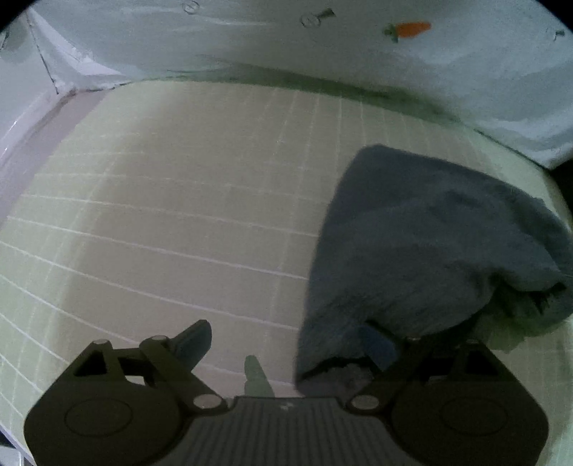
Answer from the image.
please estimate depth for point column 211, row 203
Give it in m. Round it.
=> 0.28m.
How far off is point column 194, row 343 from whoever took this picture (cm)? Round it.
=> 10cm.
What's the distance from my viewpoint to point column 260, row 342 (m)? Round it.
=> 0.21m.
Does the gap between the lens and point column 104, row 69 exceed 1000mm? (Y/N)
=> N.
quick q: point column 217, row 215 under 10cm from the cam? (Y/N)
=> N.
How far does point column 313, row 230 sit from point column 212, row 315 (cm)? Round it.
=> 13cm.
